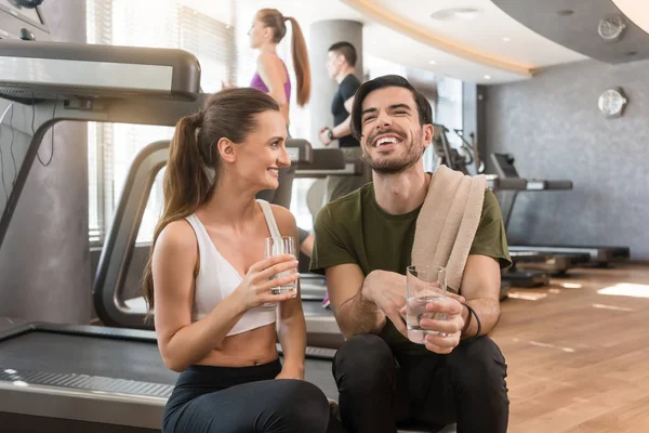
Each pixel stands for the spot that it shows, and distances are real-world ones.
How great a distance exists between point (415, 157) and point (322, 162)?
2.27 meters

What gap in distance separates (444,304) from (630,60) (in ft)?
27.0

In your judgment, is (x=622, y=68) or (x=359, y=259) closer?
(x=359, y=259)

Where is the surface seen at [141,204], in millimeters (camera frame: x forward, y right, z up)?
(3254, -918, 62)

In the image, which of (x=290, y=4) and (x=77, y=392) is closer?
(x=77, y=392)

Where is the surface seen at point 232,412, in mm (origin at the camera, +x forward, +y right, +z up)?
(1202, -171, -363)

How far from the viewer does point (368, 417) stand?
4.55 feet

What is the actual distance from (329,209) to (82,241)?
1.90 meters

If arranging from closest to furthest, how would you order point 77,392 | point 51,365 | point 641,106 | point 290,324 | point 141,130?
point 290,324
point 77,392
point 51,365
point 141,130
point 641,106

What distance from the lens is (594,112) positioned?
8.75 metres

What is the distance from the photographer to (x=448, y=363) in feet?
4.68

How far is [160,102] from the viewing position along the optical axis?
2.39m

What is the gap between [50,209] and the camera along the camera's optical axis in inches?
116

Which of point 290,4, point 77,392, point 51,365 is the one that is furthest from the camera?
point 290,4

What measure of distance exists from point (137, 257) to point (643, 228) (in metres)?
6.66

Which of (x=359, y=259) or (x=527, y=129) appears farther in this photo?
(x=527, y=129)

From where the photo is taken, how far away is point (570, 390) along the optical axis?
2545 mm

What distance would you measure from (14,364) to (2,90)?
0.92 metres

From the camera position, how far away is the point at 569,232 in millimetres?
9078

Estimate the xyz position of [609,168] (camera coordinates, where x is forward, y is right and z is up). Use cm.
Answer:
(861, 378, 64)

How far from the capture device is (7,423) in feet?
6.15

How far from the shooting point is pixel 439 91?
955cm

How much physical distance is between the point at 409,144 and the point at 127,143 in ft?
10.4
